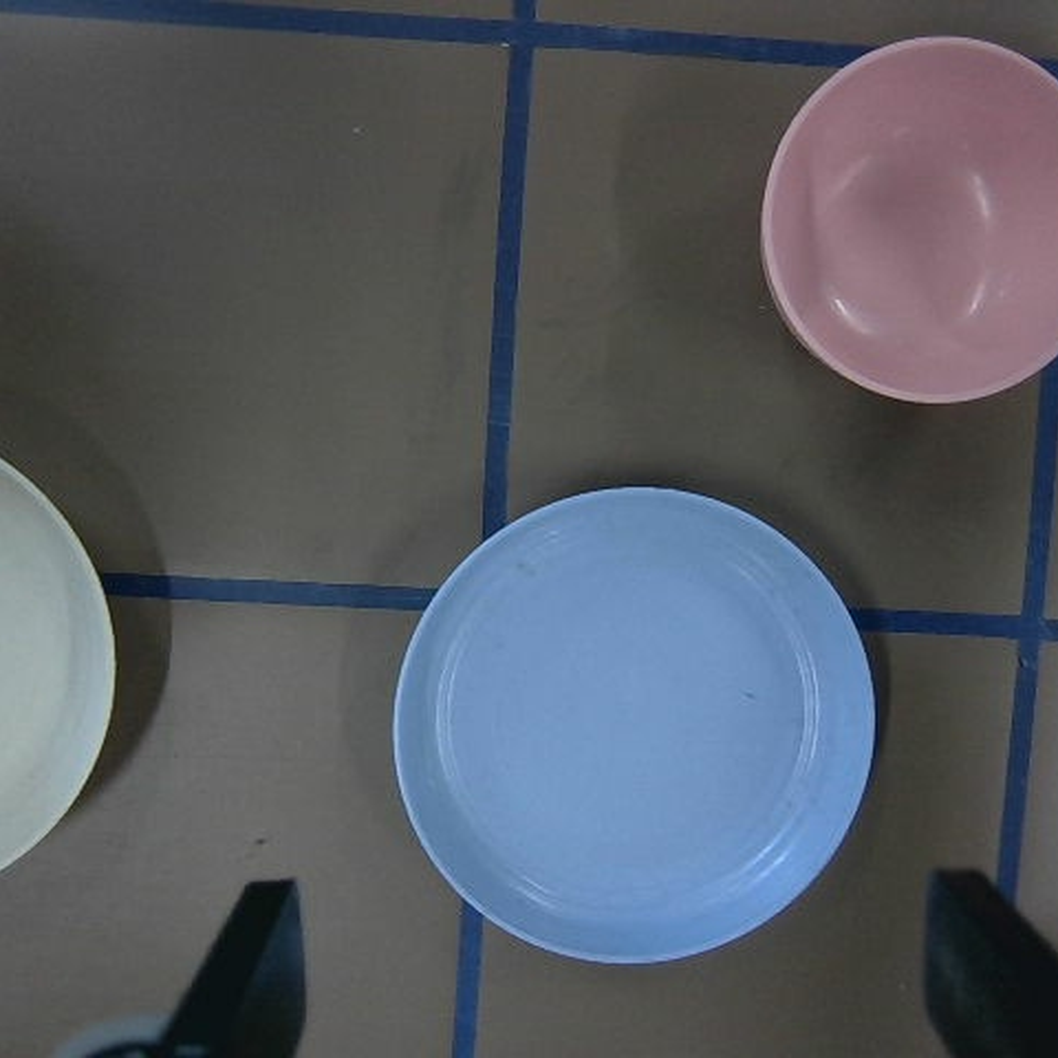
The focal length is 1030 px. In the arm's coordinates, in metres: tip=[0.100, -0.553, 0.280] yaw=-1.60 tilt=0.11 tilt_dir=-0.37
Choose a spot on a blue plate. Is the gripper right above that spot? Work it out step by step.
Blue plate: at (638, 699)
Where the gripper would land: (537, 660)
Error right in the image ~ 0.044 m
Error up in the image ~ -0.019 m
Image right, in the arm's axes = (cos(yaw), sin(yaw)) = (cos(-1.60), sin(-1.60)) = (-0.029, -1.000)
Image up, in the arm's axes = (-sin(yaw), cos(yaw)) = (1.000, -0.029)
Move = error right * image right + error up * image up = 0.044 * (-0.029, -1.000) + (-0.019) * (1.000, -0.029) = (-0.020, -0.043) m
Target = tip + move = (0.100, -0.553) + (-0.020, -0.043) = (0.080, -0.596) m
Distance to move = sqrt((-0.020)**2 + (-0.043)**2) = 0.047 m
Lined up (within 0.02 m)? 0.047 >= 0.02, so no
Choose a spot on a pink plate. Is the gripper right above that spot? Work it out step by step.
Pink plate: at (940, 214)
Where the gripper would land: (537, 660)
Error right in the image ~ 0.173 m
Error up in the image ~ 0.184 m
Image right, in the arm's axes = (cos(yaw), sin(yaw)) = (cos(-1.60), sin(-1.60)) = (-0.029, -1.000)
Image up, in the arm's axes = (-sin(yaw), cos(yaw)) = (1.000, -0.029)
Move = error right * image right + error up * image up = 0.173 * (-0.029, -1.000) + 0.184 * (1.000, -0.029) = (0.179, -0.178) m
Target = tip + move = (0.100, -0.553) + (0.179, -0.178) = (0.279, -0.731) m
Distance to move = sqrt(0.179**2 + (-0.178)**2) = 0.252 m
Lined up (within 0.02 m)? 0.252 >= 0.02, so no
